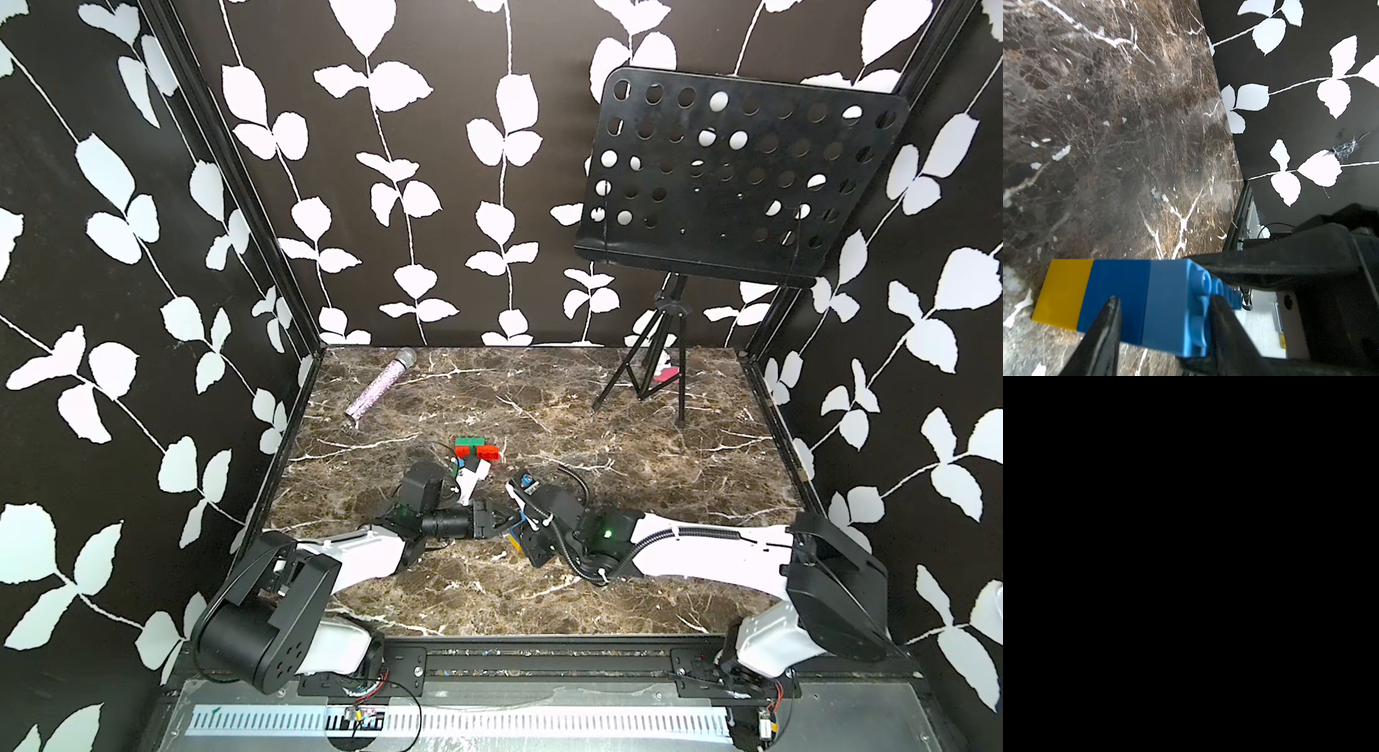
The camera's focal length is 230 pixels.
(1) How far are the pincers' tips from the blue brick at (1119, 281)? Give it in centimeters.
Solution: Around 2.3 centimetres.
